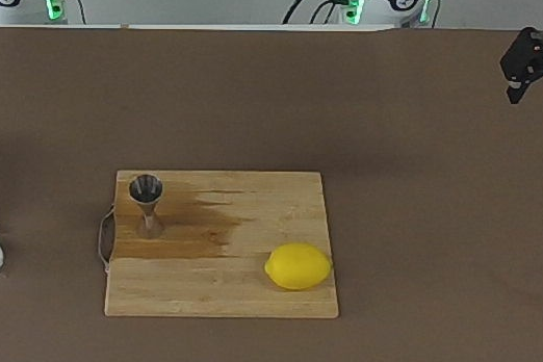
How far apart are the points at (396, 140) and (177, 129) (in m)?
0.38
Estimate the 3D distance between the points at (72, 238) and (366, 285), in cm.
44.6
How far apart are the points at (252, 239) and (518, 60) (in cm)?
44.2
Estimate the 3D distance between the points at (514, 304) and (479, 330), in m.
0.07
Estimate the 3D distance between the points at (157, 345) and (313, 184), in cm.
35.3
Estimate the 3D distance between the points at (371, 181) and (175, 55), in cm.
43.1
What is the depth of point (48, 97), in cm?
114.5
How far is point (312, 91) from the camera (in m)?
1.16
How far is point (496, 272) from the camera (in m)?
0.95
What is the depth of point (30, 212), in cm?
100.2
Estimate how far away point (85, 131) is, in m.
1.10
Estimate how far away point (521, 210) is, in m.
1.01
